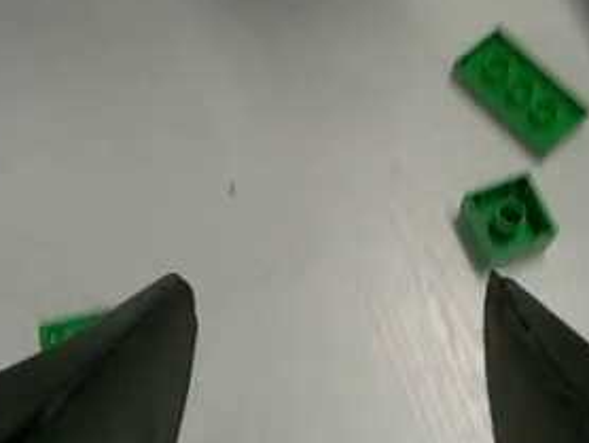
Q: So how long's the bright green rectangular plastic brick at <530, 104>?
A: My estimate is 0.064m.
